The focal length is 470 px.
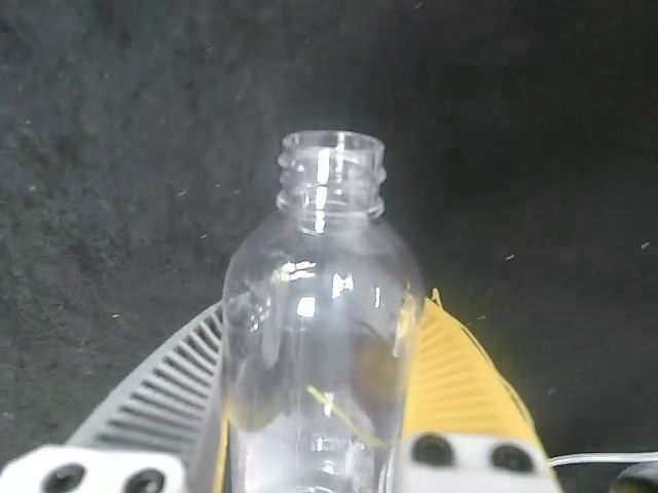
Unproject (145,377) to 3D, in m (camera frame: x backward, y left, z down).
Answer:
(-0.095, 0.035, 0.028)

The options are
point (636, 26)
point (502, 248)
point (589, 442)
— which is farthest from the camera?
point (589, 442)

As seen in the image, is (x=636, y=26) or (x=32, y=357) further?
(x=32, y=357)

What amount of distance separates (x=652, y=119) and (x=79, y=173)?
0.18 meters

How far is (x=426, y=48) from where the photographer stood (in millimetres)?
137

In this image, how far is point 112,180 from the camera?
15.4cm

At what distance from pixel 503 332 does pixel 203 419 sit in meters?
0.13

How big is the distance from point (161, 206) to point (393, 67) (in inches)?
3.43

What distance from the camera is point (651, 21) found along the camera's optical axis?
0.13 meters

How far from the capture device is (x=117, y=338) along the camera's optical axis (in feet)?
0.59

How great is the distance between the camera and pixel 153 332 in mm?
180

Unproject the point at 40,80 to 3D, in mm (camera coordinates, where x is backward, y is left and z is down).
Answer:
(-141, 83, -48)

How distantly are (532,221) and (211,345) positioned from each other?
0.375 feet

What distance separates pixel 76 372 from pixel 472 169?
16.8 cm

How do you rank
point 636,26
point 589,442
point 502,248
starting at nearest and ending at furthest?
point 636,26
point 502,248
point 589,442

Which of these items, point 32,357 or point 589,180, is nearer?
point 589,180

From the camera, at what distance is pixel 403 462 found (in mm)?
76

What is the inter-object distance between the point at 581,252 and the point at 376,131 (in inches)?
3.33

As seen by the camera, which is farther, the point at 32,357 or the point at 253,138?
the point at 32,357

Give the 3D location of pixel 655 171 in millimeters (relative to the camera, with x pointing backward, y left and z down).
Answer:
(-152, -110, -23)

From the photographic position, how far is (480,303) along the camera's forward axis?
0.568ft

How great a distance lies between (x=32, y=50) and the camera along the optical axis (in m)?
0.14

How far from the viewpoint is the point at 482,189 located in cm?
15.5
